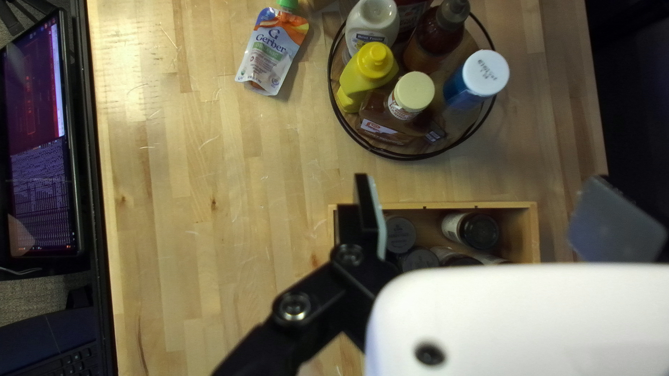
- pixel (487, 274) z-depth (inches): 3.6
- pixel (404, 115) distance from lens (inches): 14.1
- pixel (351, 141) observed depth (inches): 21.8
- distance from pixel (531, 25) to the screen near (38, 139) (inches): 30.8
